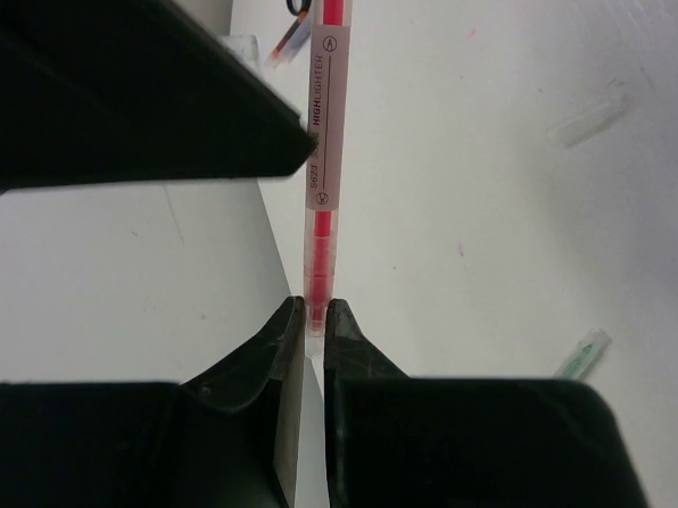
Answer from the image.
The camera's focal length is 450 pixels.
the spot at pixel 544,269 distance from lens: 231 mm
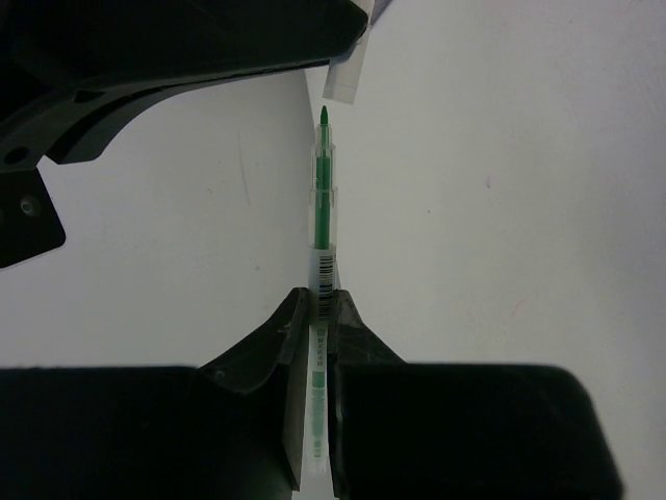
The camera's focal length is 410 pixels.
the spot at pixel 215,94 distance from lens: 842 mm
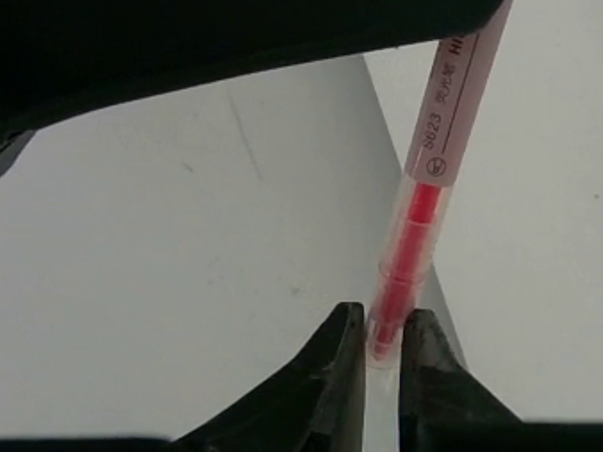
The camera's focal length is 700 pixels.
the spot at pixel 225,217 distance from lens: 762 mm
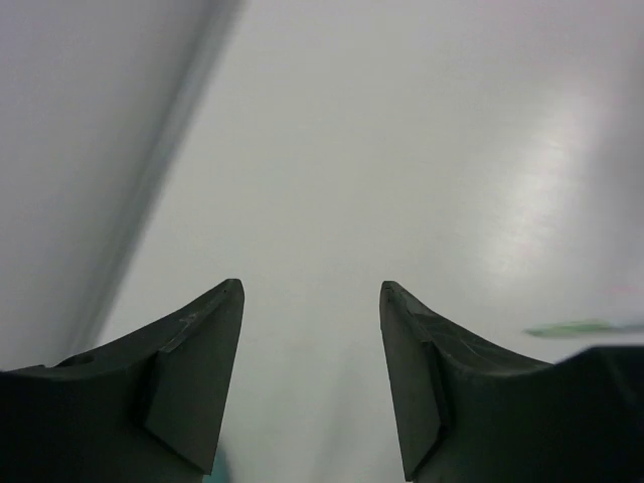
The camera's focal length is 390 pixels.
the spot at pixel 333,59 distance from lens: 412 mm
